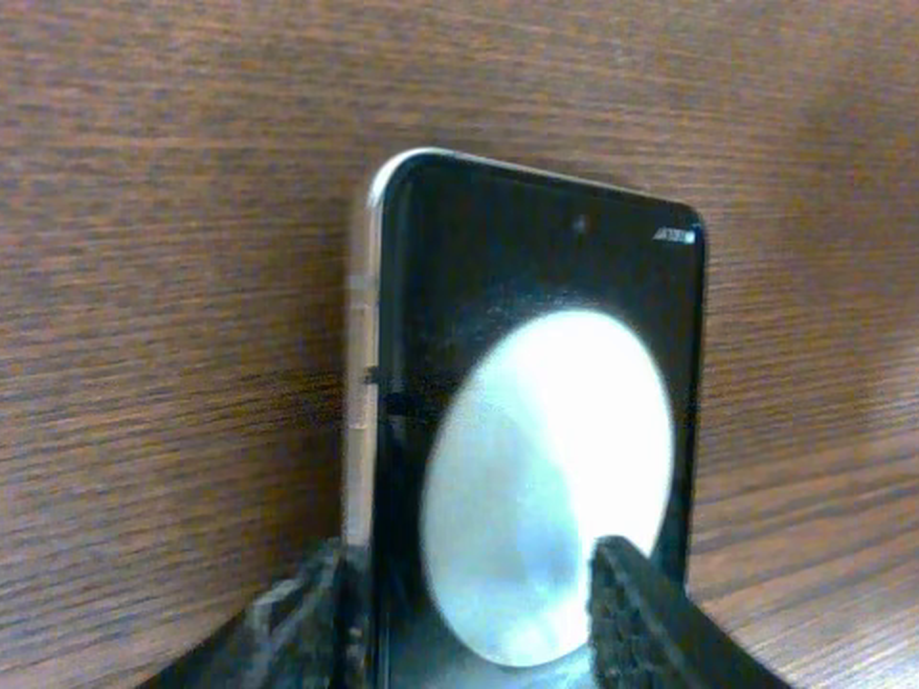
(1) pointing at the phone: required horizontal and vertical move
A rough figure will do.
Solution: Right 1 cm, then up 4 cm
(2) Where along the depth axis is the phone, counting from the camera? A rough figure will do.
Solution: 9 cm
